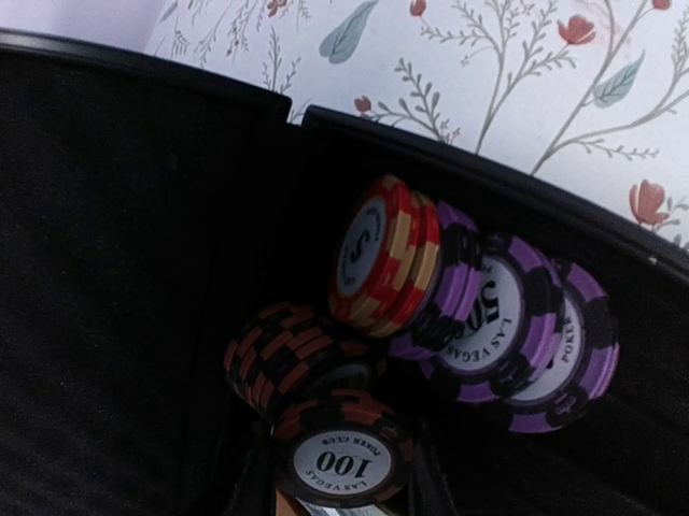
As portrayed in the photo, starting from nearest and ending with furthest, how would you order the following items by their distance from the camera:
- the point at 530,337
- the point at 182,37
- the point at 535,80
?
the point at 530,337
the point at 535,80
the point at 182,37

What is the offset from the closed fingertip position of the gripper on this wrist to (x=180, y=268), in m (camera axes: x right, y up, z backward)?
(-0.049, 0.047, -0.011)

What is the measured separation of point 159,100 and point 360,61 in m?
0.075

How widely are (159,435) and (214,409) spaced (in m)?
0.038

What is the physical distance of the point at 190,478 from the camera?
14.2 centimetres

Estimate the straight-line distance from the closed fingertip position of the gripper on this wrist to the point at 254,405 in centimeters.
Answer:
2.6

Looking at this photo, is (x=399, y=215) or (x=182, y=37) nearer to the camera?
(x=399, y=215)

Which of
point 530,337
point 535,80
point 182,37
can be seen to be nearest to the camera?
point 530,337

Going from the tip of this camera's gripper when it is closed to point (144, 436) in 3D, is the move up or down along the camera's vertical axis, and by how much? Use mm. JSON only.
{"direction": "down", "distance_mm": 27}

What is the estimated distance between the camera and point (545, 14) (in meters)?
0.083

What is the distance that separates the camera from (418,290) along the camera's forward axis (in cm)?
7.5

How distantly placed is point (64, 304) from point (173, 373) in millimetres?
48

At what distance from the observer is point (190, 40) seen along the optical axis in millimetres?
196

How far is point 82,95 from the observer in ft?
0.227

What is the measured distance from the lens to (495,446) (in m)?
0.084

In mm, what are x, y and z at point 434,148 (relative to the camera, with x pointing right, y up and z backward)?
(20, 23, -76)

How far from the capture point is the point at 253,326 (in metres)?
0.102

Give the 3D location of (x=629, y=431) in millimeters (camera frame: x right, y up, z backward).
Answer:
(69, -43, -62)

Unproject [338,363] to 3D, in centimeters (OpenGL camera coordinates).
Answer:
(-0.1, -2.8, -9.1)

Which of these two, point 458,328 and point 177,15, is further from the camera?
point 177,15

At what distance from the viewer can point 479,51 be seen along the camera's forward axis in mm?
97

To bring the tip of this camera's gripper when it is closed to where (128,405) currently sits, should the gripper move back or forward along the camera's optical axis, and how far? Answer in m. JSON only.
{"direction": "forward", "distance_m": 0.024}

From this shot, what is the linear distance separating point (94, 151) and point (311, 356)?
78mm

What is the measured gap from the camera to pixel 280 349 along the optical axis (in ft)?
0.310

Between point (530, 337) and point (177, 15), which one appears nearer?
point (530, 337)

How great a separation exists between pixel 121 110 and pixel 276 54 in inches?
3.72

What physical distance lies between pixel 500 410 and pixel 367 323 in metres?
0.037
